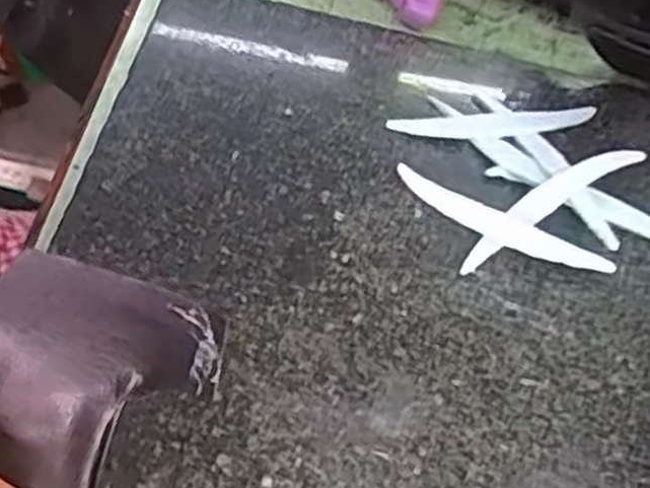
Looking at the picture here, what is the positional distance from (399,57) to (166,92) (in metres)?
0.108

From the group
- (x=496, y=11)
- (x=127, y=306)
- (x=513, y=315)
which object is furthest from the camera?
(x=496, y=11)

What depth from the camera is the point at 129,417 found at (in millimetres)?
285

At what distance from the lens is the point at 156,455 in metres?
0.281

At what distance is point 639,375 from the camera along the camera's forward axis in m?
0.311

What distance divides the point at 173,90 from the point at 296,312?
0.117m

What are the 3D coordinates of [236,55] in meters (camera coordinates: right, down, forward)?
(-0.041, -0.088, 0.363)

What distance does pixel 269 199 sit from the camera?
0.329 meters

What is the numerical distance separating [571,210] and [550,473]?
0.350 feet

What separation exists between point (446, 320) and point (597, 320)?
0.060 metres

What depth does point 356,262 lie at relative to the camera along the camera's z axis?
320 mm

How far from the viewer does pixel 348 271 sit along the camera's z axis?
31.7cm

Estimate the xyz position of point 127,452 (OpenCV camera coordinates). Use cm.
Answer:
(-7.0, 7.4, 28.0)

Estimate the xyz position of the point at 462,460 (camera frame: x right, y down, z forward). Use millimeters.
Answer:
(49, 78, 290)

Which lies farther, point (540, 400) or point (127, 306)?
point (540, 400)

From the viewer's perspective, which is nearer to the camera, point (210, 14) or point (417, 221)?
point (417, 221)

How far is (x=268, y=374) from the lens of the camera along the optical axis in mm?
297

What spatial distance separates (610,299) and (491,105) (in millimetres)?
99

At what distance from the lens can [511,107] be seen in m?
0.355

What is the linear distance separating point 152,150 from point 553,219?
0.556ft

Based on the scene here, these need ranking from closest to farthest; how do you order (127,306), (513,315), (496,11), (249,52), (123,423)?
(127,306) → (123,423) → (513,315) → (249,52) → (496,11)

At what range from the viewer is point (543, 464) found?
292 millimetres

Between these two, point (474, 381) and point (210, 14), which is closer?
point (474, 381)
